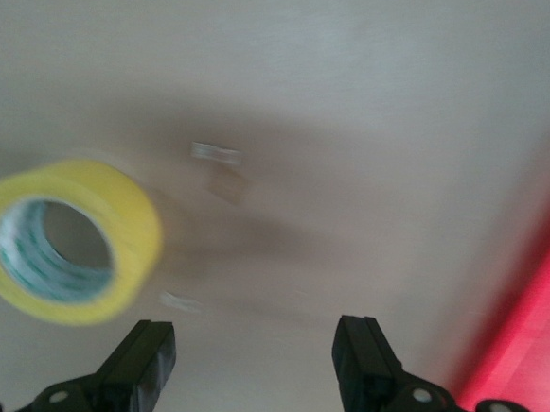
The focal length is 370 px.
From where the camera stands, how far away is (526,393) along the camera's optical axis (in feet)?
1.064

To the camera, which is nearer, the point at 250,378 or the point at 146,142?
the point at 146,142

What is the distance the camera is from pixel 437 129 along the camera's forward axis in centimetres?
25.8

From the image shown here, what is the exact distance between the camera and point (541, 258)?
28.4 cm

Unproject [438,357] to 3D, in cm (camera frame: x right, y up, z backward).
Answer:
(14.4, -13.4, -31.6)

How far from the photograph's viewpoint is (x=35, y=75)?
252 millimetres

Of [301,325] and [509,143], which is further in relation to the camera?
[301,325]

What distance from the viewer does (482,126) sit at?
0.256 meters

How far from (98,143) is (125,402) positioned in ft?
0.648

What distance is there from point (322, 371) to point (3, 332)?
0.280 m

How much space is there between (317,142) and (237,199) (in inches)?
2.88

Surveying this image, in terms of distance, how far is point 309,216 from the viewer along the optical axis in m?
0.280

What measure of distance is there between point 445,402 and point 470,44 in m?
0.226

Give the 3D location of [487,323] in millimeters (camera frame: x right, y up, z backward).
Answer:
(181, -100, -304)

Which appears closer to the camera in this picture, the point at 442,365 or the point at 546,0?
the point at 546,0

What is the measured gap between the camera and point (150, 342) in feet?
0.500

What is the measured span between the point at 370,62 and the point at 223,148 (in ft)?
0.383

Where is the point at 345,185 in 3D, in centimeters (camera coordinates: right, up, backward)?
(5.3, 1.5, -27.2)

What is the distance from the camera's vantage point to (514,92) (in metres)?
0.249

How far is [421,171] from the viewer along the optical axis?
267mm

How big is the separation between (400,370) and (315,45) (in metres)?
0.201
